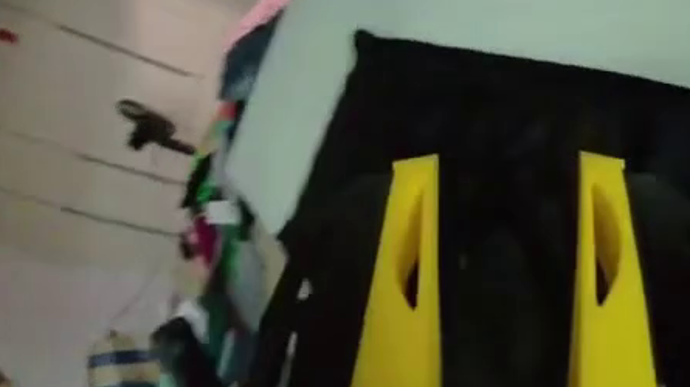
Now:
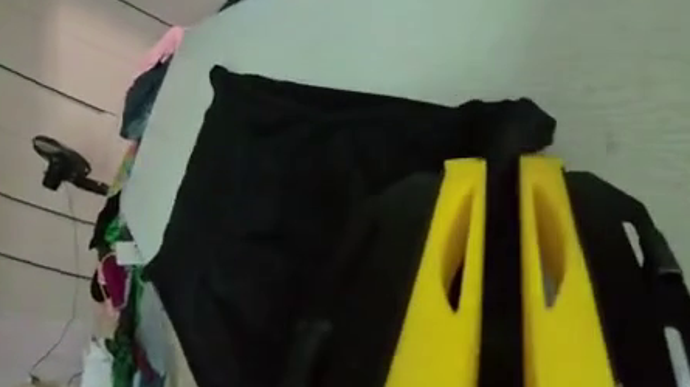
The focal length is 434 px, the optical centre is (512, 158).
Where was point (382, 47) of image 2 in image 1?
[605, 15]
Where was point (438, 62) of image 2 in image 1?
[686, 37]
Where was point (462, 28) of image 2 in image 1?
out of view
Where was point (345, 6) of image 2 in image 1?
out of view
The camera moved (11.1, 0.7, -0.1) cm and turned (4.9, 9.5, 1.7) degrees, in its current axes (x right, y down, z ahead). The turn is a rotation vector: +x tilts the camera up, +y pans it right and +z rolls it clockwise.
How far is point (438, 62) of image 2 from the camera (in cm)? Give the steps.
Match in image 1: (686, 37)
Lens distortion: too large to triangulate
Depth ≈ 27.5 cm
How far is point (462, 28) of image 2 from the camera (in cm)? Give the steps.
Match in image 1: out of view, so can't triangulate
Depth ≈ 27.3 cm
